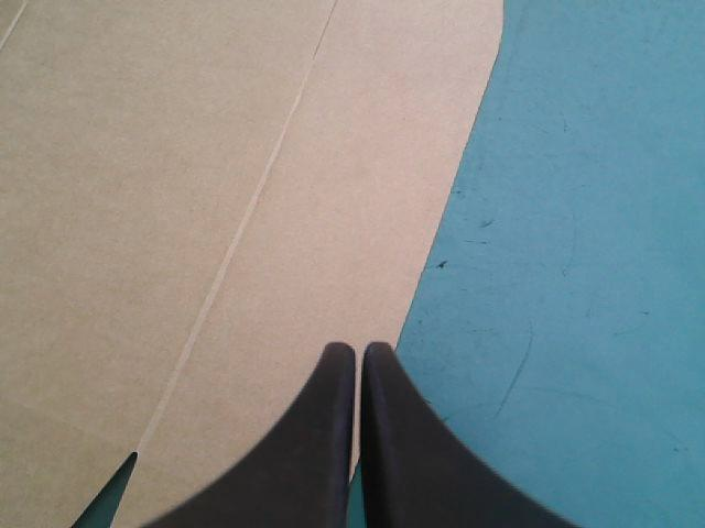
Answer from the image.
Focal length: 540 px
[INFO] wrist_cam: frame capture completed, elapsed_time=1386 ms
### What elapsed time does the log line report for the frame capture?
The log line reports an elapsed time of 1386 ms.

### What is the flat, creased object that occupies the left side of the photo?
A piece of brown cardboard

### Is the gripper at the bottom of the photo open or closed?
The gripper is closed, or very nearly so.

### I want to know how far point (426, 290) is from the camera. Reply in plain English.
The camera depth at point (426, 290) is 0.286 m.

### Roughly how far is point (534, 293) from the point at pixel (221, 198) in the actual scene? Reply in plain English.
As the crow flies, point (534, 293) to the point at pixel (221, 198) is 0.173 m.

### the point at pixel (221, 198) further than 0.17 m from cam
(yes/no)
Yes

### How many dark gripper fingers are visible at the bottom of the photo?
Two dark gripper fingers are visible.

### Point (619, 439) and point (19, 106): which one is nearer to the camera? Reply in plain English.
Checking point (619, 439) against point (19, 106), the one with less depth is point (619, 439).

